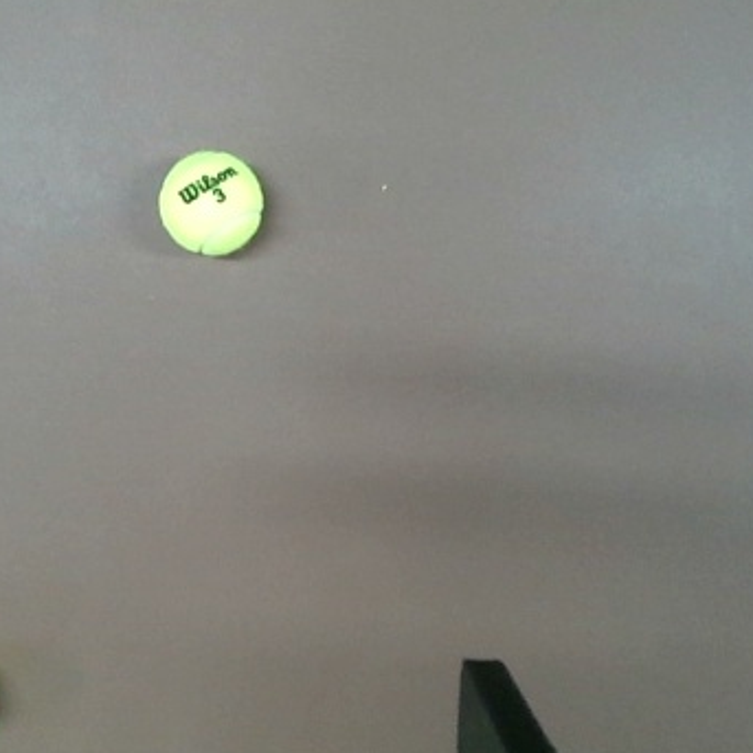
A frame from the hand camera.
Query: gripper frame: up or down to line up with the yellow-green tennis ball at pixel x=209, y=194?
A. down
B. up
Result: B
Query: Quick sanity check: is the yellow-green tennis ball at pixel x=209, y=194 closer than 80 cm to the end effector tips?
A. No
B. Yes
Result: B
